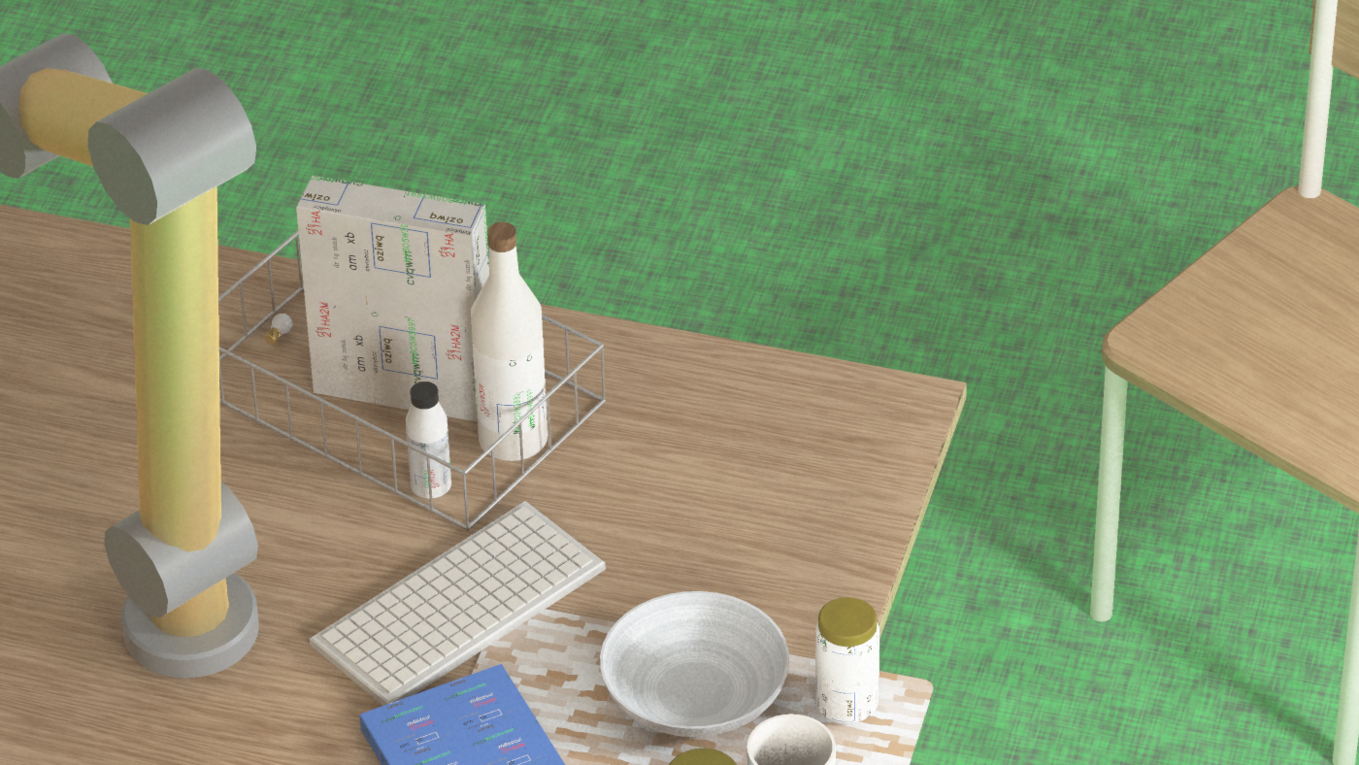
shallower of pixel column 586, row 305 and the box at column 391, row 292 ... the box at column 391, row 292
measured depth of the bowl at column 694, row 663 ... 16.4 feet
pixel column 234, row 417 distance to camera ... 17.3 feet
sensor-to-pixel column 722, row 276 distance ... 21.4 feet
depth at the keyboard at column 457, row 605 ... 16.5 feet
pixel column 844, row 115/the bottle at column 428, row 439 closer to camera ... the bottle at column 428, row 439
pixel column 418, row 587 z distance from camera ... 16.6 feet
